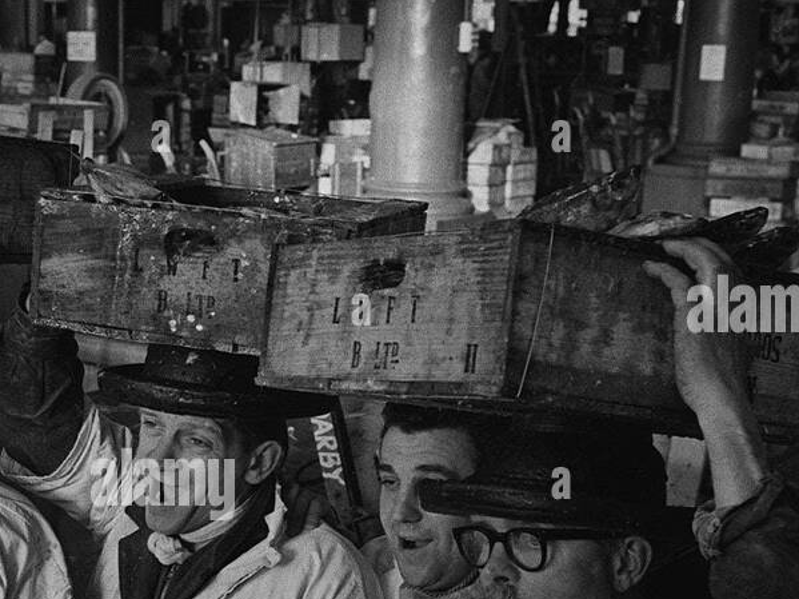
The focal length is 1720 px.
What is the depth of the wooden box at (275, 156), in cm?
698.4
